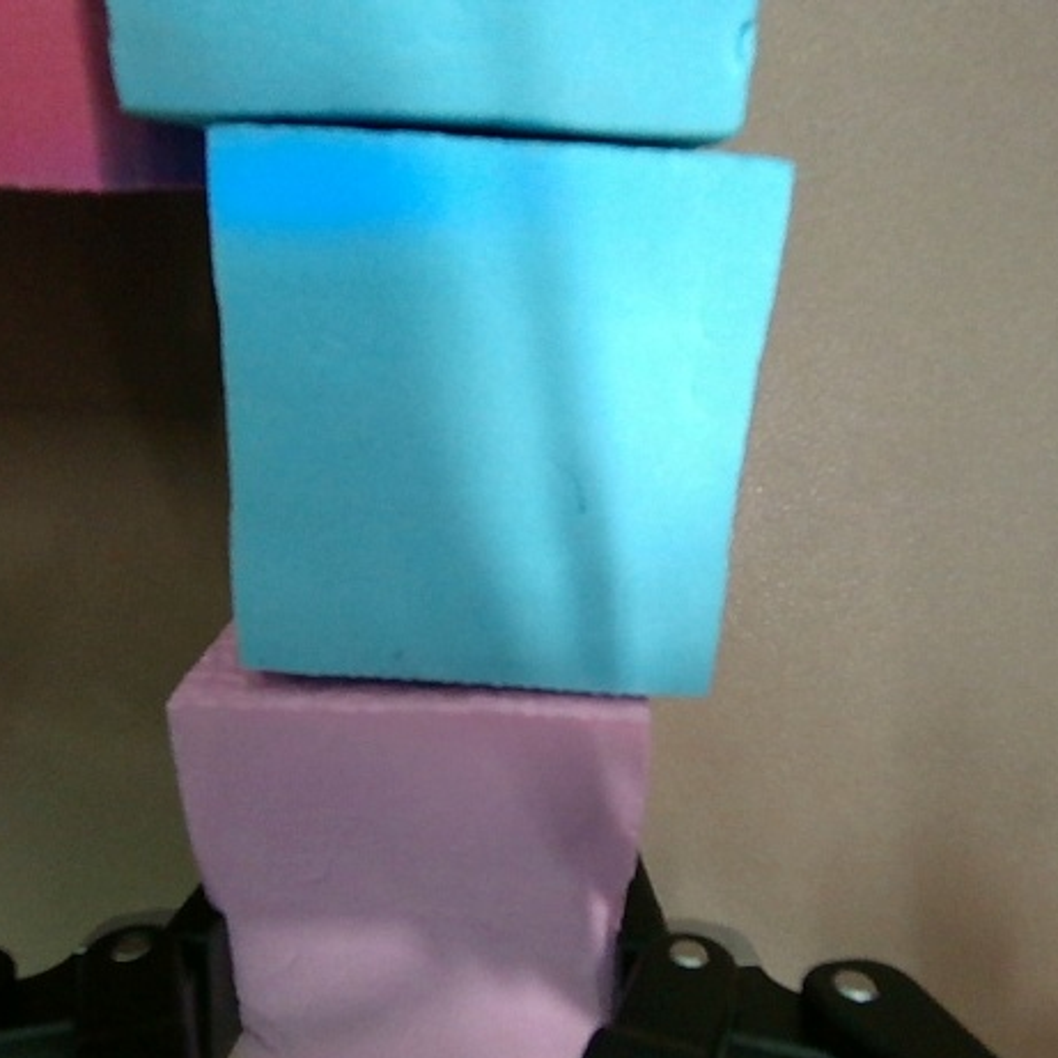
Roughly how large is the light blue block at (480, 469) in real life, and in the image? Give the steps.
True span ≈ 5.9 cm
Endpoints: (467, 679), (501, 141)
Span in pixels = √((501 − 467)² + (679 − 141)²) = 539 px
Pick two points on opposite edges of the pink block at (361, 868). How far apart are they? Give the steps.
True span ≈ 5.8 cm
Endpoints: (191, 839), (618, 913)
Span in pixels = √((618 − 191)² + (913 − 839)²) = 433 px
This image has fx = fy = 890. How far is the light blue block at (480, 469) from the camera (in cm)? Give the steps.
Depth = focal length × true span / span in pixels = 890 × 5.9 / 539 = 9.7 cm
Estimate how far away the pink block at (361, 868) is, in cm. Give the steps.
Depth = focal length × true span / span in pixels = 890 × 5.8 / 433 = 11.9 cm
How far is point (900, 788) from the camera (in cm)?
18.0
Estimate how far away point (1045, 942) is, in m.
0.19
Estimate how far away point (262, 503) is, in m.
0.10
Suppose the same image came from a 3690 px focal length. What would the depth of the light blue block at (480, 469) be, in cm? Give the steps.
Depth = focal length × true span / span in pixels = 3690 × 5.9 / 539 = 40.4 cm
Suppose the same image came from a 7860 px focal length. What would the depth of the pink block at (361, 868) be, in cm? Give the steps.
Depth = focal length × true span / span in pixels = 7860 × 5.8 / 433 = 105.3 cm
